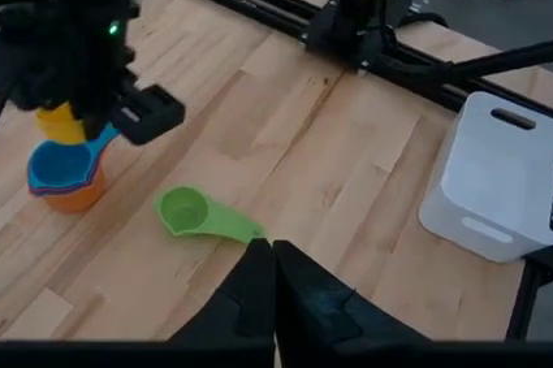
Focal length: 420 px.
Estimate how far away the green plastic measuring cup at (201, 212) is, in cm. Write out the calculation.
Physical span ≈ 11.2 cm
Opposite edges: (157, 207), (250, 218)
Span in the image = √((250 − 157)² + (218 − 207)²) = 94 px
Distance = focal length × physical span / span in the image = 420 × 11.2 / 94 = 50.0 cm
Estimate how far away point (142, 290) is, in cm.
48.1
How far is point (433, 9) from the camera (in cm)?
217.4
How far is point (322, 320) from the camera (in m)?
0.066
